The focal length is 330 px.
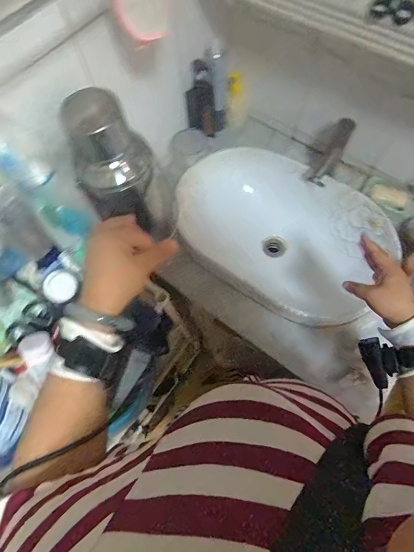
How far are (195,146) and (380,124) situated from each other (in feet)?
1.658

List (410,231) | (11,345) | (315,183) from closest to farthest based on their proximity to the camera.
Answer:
1. (11,345)
2. (410,231)
3. (315,183)

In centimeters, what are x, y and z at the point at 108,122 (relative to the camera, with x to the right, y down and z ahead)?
(-17.1, -26.6, 56.7)

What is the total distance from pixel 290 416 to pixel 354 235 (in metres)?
0.702

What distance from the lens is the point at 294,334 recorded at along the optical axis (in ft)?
2.466

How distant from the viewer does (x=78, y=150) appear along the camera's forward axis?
1.887ft

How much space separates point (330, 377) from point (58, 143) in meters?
0.698

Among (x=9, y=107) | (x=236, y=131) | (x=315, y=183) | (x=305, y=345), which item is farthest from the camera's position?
(x=236, y=131)

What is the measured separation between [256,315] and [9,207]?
0.541 meters

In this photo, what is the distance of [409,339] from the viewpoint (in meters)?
0.463

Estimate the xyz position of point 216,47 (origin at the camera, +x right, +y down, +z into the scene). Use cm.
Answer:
(2.3, -57.4, 82.5)

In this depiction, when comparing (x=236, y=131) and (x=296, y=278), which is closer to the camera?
(x=296, y=278)

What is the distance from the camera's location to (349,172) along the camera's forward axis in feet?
3.139

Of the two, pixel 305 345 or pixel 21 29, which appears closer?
pixel 21 29

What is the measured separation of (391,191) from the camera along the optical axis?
3.027 feet

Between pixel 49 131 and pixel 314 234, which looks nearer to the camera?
pixel 49 131

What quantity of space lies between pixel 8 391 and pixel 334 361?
64.4cm

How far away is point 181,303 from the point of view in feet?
2.784

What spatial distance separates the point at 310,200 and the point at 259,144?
0.312m

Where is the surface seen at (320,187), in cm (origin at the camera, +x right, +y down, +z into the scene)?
(31.1, -24.4, 90.2)

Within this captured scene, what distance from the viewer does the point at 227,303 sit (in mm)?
799

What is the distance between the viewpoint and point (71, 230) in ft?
1.801

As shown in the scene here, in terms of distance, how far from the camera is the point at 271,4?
63.7cm
